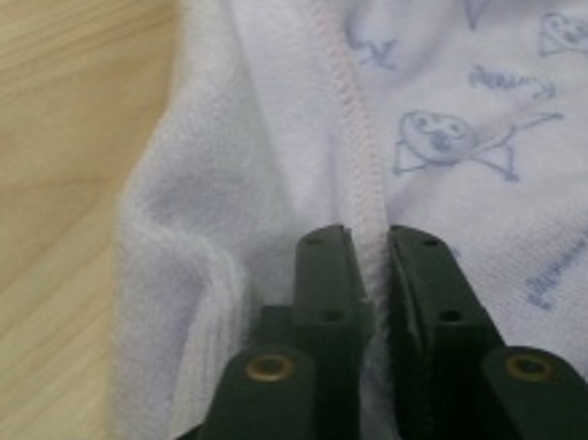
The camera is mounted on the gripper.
The distance from the camera to the stitched hem at (x=347, y=89) is 5.3 inches.
The distance from the camera to the surface at (x=175, y=355) is 3.6 inches.
The distance from the camera to the surface at (x=468, y=143) is 5.5 inches.
The distance from the camera to the surface at (x=194, y=130) is 4.0 inches.
The distance from the camera to the surface at (x=503, y=159) is 5.2 inches.
